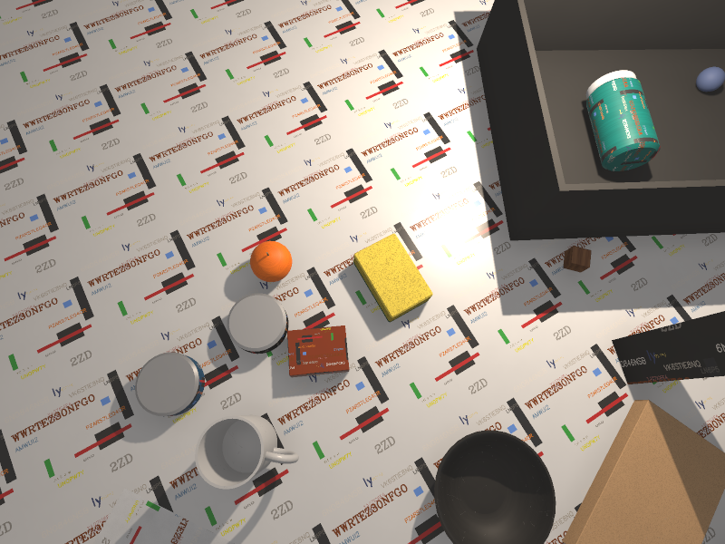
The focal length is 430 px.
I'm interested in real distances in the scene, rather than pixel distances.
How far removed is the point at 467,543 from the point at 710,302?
541 millimetres

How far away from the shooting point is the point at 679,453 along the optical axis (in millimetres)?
590

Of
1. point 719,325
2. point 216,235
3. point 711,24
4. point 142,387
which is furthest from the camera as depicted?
point 711,24

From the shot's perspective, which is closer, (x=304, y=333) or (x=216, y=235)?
(x=304, y=333)

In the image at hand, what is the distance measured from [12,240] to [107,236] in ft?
0.470

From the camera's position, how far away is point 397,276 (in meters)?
0.643

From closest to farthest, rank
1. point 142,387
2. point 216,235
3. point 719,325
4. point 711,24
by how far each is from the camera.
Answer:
point 719,325, point 142,387, point 216,235, point 711,24

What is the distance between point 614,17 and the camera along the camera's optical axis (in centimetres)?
77.1

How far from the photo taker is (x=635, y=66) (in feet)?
2.733

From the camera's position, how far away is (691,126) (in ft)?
2.610

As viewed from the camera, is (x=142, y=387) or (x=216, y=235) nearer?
(x=142, y=387)

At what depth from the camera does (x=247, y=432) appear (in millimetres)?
598

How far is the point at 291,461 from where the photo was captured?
517 millimetres

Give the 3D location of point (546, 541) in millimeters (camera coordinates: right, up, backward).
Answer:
(248, -362, -578)

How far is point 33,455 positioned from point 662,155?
3.614 feet

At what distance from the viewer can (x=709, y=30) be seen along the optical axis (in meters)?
0.811

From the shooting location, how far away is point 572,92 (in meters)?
0.806

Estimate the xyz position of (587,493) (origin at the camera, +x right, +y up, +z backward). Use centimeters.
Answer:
(31.2, -30.7, -59.5)

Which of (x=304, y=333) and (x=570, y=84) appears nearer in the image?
(x=304, y=333)

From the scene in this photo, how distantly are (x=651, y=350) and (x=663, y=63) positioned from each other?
0.603 metres

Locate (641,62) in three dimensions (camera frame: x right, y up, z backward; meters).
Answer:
(0.543, 0.409, -0.837)

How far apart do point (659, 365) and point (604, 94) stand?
17.73 inches

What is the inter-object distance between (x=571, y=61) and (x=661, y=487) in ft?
2.428
